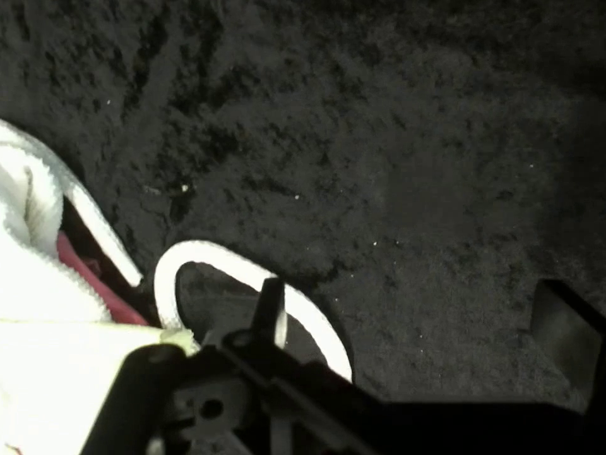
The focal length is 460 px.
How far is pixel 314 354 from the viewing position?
11.98 inches

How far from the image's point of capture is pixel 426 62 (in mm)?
217

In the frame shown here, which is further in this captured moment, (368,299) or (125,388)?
(368,299)

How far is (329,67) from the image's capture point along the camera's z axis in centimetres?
23.7

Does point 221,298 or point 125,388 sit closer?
point 125,388

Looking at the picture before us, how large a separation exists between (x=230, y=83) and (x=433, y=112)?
0.12 metres

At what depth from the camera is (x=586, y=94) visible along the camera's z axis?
7.67 inches

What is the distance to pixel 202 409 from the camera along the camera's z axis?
112 millimetres

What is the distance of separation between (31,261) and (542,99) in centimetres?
29.6

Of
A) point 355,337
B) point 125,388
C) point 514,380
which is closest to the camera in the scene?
point 125,388

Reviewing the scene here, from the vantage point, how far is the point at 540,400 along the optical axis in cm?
25.2

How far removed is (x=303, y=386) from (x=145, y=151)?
0.25m

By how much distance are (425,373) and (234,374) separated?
0.20 m

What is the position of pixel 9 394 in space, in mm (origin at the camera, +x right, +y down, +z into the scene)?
(-201, 114, 325)

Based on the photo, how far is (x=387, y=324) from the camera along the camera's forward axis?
27.5 cm

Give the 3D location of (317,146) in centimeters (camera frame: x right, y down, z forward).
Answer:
(0.8, -4.4, 25.4)

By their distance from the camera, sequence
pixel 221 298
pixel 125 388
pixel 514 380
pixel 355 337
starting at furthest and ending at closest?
1. pixel 221 298
2. pixel 355 337
3. pixel 514 380
4. pixel 125 388

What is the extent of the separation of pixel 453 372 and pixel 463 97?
0.16 metres

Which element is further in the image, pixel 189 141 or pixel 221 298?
pixel 221 298

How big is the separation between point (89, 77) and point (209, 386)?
259 millimetres

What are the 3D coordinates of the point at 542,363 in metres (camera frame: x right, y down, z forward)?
(0.129, 0.073, 0.244)

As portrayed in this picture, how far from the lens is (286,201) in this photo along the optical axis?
0.27 m

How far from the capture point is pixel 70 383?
1.038 ft
